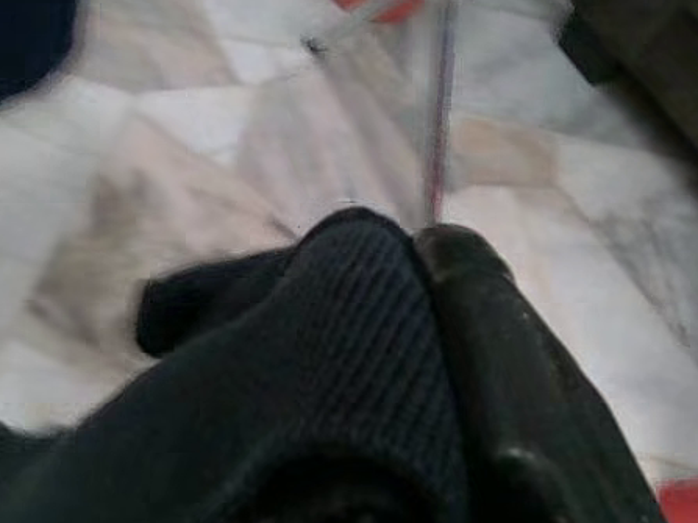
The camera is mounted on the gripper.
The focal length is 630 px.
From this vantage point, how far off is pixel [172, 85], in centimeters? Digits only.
92.4
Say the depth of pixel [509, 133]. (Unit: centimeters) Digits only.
104.7
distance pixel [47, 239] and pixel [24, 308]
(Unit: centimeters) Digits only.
9.5
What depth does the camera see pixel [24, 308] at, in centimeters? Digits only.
73.2
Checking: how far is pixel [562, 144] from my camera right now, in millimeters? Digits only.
1067
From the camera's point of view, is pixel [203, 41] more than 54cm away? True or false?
true
